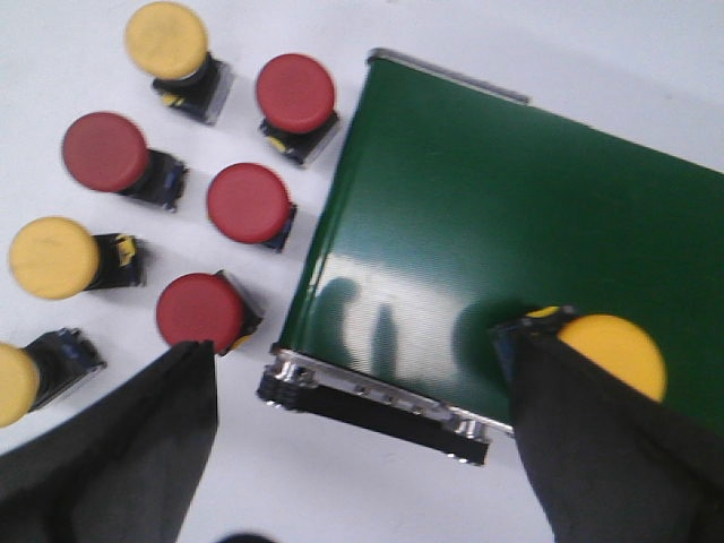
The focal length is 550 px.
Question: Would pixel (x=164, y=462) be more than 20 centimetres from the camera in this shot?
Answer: No.

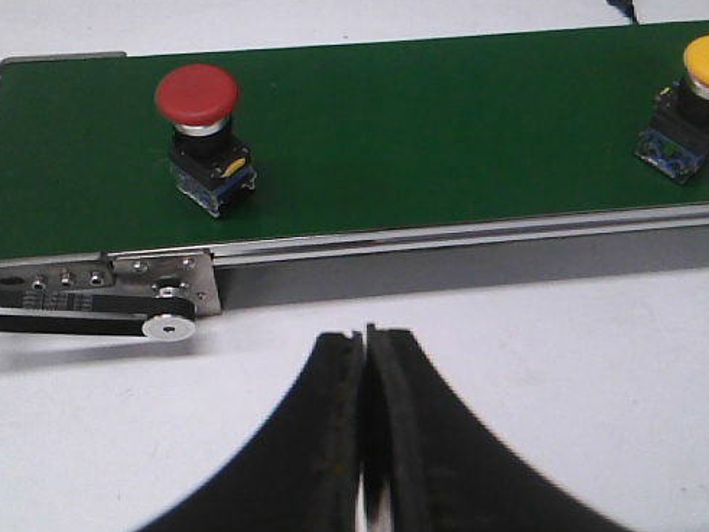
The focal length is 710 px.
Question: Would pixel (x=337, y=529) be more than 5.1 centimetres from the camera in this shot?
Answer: Yes.

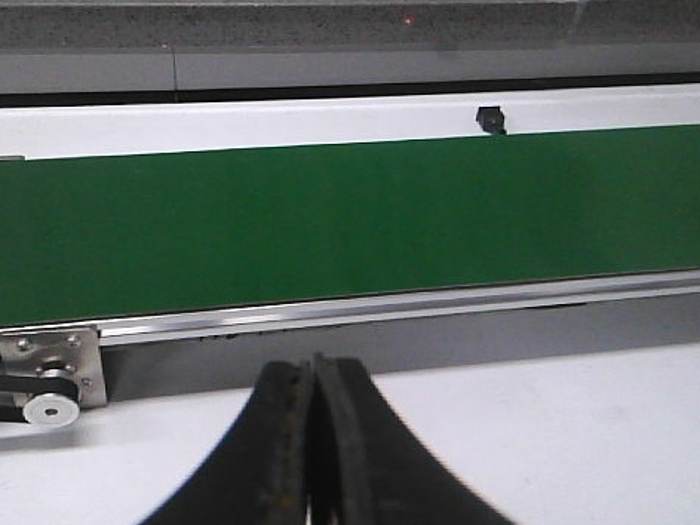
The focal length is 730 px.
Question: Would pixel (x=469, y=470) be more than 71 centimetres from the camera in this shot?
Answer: No.

